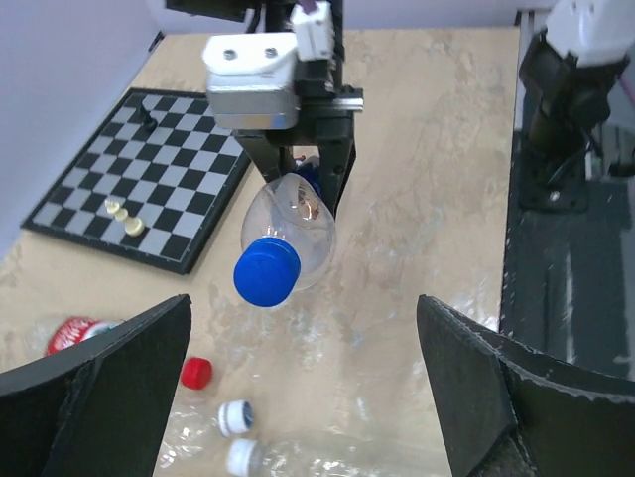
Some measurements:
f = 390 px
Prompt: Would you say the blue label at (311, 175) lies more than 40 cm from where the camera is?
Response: No

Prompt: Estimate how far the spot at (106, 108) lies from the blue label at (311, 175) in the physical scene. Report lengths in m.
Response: 0.674

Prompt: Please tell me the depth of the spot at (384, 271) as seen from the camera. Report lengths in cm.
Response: 45.1

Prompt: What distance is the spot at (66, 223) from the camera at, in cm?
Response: 56.7

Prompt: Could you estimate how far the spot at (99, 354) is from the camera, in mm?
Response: 90

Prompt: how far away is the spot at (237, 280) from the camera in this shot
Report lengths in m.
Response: 0.189

